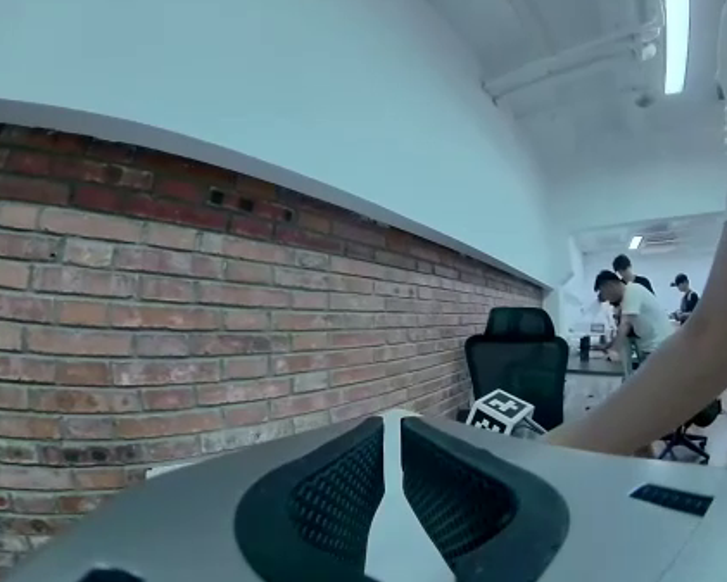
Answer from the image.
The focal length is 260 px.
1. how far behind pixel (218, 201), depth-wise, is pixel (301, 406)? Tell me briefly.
Close to 112 mm.
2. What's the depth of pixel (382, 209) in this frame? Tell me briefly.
I'd say 782 mm.
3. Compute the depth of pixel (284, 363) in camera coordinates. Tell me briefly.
Maybe 672 mm.
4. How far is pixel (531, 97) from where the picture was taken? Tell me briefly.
Depth: 1803 mm.
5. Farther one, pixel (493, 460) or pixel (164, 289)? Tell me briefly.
I'd go with pixel (164, 289).
